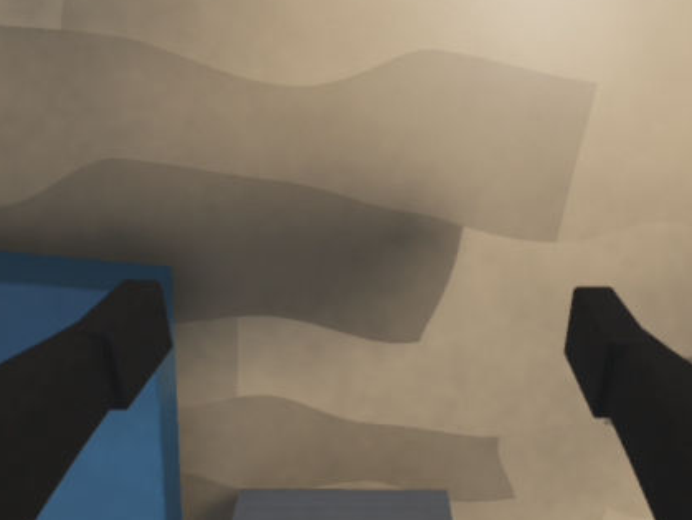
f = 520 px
### What's the depth of the box seen at (0,316) in this frame (meters)? A rough figure will do.
0.20

### Say the depth of the spot at (529,35). Use meters. A rough figure will do.
0.17

### Find the depth of the spot at (162,397). Use meters. A rough figure will do.
0.23

